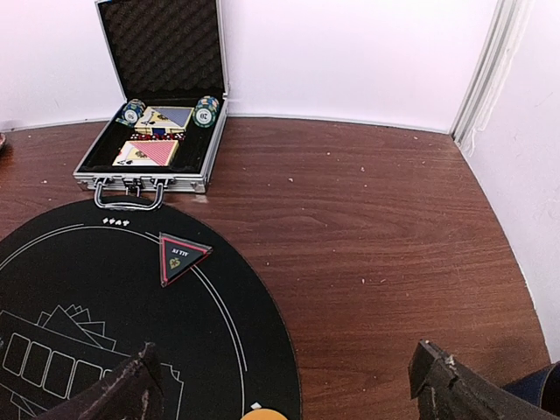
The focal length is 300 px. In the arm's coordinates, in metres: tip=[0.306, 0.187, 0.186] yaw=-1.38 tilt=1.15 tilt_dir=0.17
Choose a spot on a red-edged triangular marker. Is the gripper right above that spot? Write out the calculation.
Red-edged triangular marker: at (179, 254)
Going straight down, the gripper lands at: (282, 403)
Offset right in the image ≈ -0.113 m
Offset up in the image ≈ 0.151 m
Image right, in the arm's axes = (cos(yaw), sin(yaw)) = (cos(-1.38), sin(-1.38)) = (0.190, -0.982)
Image up, in the arm's axes = (-sin(yaw), cos(yaw)) = (0.982, 0.190)
Move = offset right · image right + offset up · image up = -0.113 · (0.190, -0.982) + 0.151 · (0.982, 0.190) = (0.127, 0.140) m
Goal = tip + move = (0.306, 0.187) + (0.127, 0.140) = (0.433, 0.327) m
Distance to move = √(0.127² + 0.140²) = 0.189 m
Lined up (within 0.02 m)? 0.189 ≥ 0.02, so no
